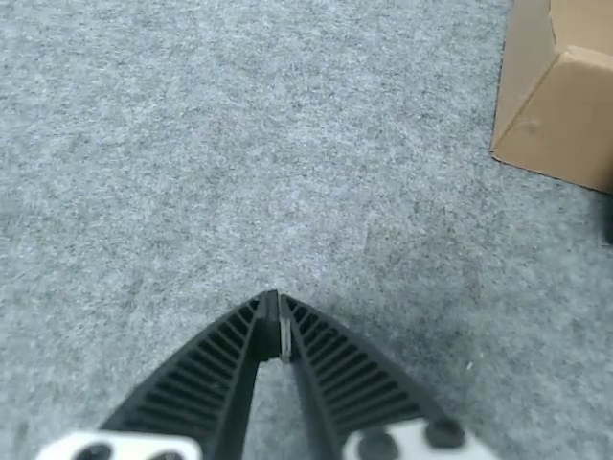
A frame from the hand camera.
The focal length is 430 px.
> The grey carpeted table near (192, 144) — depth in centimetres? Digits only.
22.1
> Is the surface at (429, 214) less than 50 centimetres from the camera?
Yes.
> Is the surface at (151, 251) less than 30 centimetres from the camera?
Yes.
